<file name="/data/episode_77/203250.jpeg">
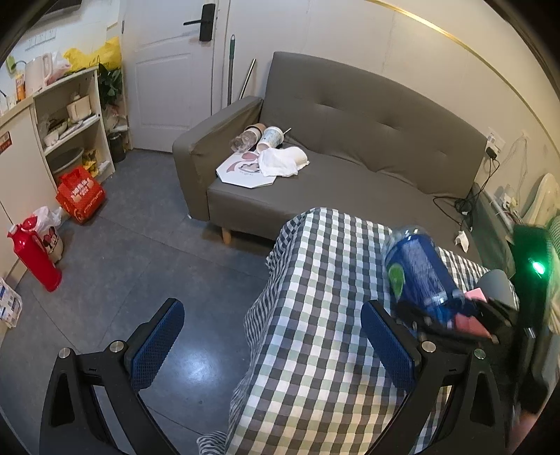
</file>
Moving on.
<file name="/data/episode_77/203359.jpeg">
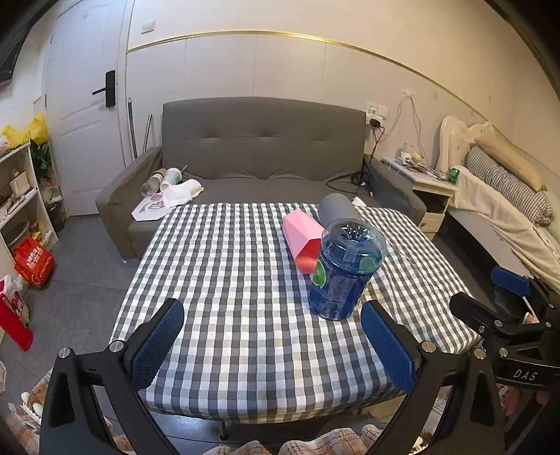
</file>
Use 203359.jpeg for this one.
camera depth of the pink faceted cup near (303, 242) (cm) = 28.5
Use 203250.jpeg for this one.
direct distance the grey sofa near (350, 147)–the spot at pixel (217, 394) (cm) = 109.5
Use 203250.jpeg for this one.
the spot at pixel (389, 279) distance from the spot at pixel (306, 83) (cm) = 91.3
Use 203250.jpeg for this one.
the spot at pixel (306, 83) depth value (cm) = 75.8
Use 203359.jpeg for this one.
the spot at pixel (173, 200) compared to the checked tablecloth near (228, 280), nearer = checked tablecloth near (228, 280)
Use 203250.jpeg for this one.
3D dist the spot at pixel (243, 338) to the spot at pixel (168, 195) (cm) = 84.1
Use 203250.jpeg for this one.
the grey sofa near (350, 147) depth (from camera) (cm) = 86.9
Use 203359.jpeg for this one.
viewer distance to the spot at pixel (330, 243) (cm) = 20.3
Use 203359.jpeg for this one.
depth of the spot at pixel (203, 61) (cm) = 84.0
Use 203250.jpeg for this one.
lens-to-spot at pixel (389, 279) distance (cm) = 21.9
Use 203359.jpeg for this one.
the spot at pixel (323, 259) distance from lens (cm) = 21.2
